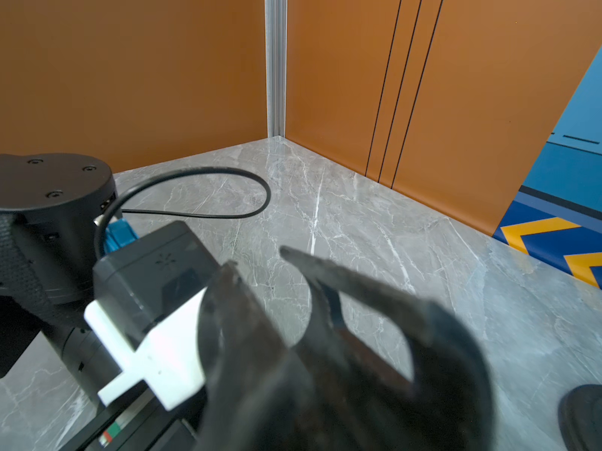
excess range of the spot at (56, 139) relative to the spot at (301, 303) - 178 mm
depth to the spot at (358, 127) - 591 mm
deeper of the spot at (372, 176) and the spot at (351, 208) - The spot at (372, 176)
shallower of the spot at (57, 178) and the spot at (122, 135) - The spot at (57, 178)
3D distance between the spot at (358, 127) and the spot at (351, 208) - 224 mm
